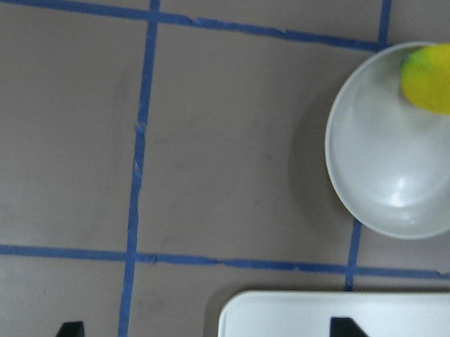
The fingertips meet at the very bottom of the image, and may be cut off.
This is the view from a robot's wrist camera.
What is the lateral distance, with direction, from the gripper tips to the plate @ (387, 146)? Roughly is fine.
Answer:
Close to 21 cm right.
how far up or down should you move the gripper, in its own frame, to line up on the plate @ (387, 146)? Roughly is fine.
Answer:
Shift 7 cm up.
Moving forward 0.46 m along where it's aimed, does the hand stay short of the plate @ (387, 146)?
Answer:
Nope
